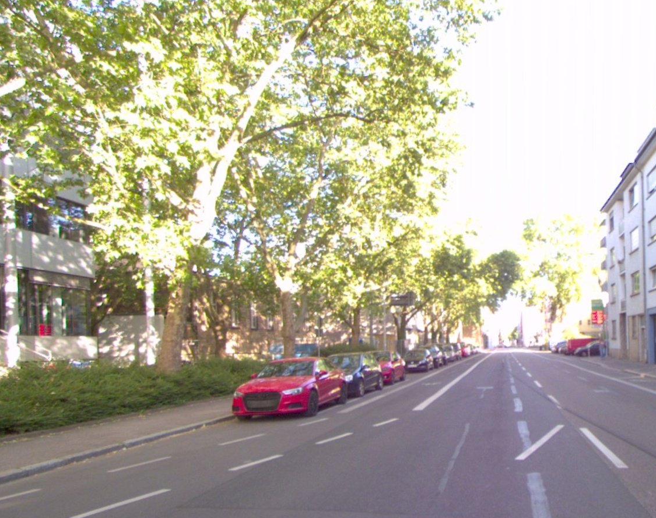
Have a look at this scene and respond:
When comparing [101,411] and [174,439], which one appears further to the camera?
[101,411]

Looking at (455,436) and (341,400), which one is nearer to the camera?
(455,436)

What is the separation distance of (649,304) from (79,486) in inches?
1144

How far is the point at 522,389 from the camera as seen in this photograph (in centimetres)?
1685

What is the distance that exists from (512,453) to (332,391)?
7.58m

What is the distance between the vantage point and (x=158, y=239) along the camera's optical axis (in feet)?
49.9

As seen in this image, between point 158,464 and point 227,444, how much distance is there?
5.14 ft

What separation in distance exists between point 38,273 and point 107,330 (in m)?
13.7

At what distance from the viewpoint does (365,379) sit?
58.1ft

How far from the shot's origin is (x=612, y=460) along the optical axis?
6.25 meters

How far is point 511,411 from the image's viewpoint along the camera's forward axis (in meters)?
11.8

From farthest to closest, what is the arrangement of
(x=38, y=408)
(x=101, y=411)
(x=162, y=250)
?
1. (x=162, y=250)
2. (x=101, y=411)
3. (x=38, y=408)

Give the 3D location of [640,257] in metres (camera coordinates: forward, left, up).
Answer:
(29.82, -19.38, 0.52)

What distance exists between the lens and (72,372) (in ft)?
48.3

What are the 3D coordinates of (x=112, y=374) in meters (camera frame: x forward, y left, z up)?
(16.05, 5.26, -3.16)

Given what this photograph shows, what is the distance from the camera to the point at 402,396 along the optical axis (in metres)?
17.4

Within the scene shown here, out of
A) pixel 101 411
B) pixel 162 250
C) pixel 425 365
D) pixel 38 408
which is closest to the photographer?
pixel 38 408

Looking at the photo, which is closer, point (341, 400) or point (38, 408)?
point (38, 408)

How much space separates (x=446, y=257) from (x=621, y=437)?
81.1 ft

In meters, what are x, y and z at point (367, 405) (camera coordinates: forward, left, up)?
(15.39, -1.17, -4.22)

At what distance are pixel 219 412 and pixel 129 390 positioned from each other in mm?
2099

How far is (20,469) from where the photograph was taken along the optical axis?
30.5 ft

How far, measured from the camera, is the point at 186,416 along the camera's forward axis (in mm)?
14651
